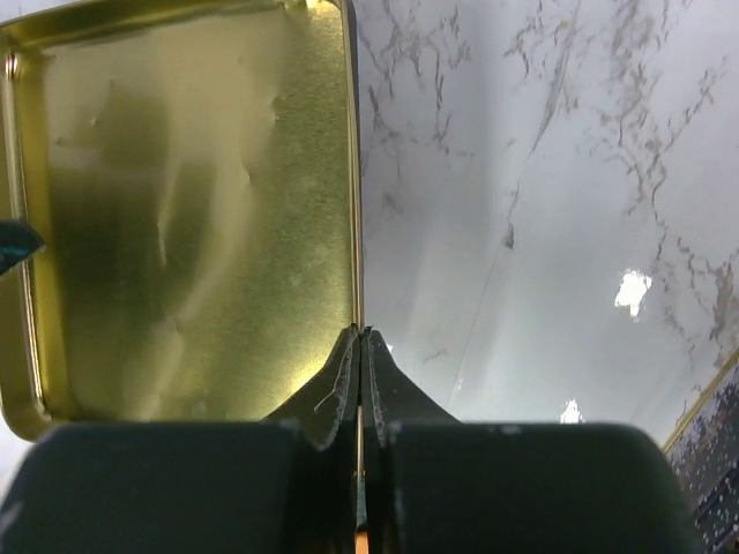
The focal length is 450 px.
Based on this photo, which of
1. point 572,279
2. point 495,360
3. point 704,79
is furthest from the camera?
point 495,360

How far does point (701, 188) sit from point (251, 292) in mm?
158

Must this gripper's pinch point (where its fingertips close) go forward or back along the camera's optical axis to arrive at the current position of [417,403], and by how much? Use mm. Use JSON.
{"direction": "back", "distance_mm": 63}

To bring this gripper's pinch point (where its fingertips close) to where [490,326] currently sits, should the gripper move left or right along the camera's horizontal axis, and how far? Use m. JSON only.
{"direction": "right", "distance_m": 0.054}

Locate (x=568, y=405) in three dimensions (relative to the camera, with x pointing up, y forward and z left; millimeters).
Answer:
(-53, 186, -84)

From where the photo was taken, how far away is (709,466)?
14.5cm

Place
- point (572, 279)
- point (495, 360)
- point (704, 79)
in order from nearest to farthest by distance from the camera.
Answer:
1. point (704, 79)
2. point (572, 279)
3. point (495, 360)

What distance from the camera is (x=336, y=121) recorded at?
0.462 ft

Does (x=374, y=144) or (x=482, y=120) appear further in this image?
(x=374, y=144)

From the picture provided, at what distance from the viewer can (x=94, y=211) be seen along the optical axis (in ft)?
0.624

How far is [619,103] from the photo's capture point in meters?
0.155

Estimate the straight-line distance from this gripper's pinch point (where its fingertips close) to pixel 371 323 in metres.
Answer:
0.068

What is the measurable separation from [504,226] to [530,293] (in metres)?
0.029

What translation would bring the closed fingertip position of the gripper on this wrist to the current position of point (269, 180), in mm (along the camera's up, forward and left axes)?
(53, 2, 31)

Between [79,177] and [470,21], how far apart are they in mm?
171

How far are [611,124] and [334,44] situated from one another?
0.326 feet

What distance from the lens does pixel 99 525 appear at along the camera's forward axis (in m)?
0.029

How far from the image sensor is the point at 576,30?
0.155 meters

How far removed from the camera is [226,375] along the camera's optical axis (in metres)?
0.166

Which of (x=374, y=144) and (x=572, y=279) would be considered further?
(x=374, y=144)

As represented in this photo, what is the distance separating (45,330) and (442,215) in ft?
0.592

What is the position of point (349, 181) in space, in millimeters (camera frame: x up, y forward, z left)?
(30, 142, 6)

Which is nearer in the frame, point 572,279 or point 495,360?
point 572,279

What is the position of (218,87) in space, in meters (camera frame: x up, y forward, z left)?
(0.065, 0.153, 0.051)

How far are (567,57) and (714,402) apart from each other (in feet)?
0.433

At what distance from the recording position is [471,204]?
7.24 inches

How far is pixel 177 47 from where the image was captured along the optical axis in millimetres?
157
